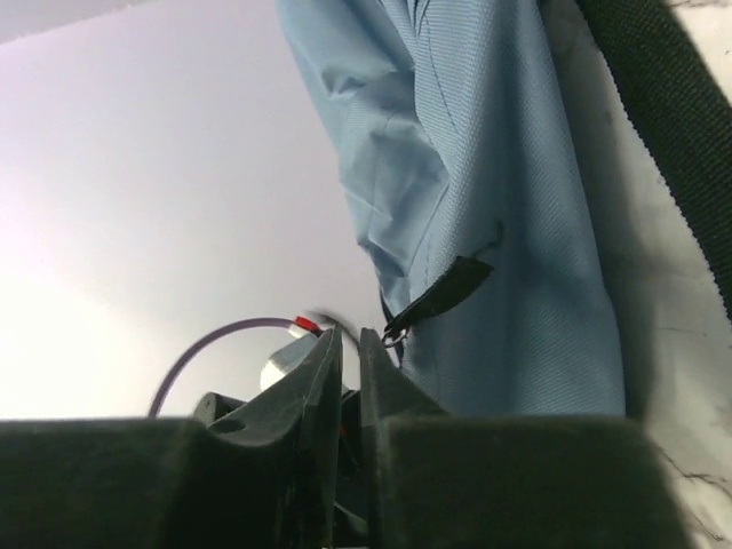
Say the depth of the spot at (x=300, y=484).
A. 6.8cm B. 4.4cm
A
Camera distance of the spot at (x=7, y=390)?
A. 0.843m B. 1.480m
A
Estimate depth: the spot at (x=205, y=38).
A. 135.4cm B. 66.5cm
B
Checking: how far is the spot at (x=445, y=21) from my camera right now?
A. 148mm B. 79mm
A
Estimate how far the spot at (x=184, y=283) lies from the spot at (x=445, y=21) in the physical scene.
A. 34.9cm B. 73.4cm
B
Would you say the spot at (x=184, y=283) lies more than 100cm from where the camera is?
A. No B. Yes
A
